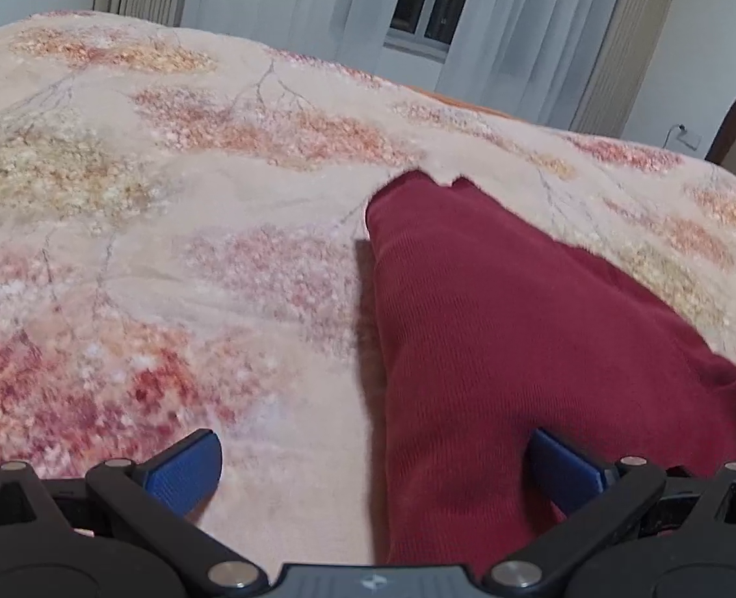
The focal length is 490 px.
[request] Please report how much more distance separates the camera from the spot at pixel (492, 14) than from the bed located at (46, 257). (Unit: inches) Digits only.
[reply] 81.0
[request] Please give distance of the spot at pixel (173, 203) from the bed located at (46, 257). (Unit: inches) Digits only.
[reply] 4.0
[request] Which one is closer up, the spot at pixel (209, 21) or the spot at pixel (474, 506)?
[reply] spot at pixel (474, 506)
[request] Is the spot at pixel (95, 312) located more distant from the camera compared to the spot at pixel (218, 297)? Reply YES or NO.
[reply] NO
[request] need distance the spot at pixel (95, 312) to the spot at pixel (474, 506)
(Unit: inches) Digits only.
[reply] 7.1
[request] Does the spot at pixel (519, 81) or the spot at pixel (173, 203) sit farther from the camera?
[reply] spot at pixel (519, 81)
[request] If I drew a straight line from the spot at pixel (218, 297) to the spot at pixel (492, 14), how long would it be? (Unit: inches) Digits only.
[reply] 106.0
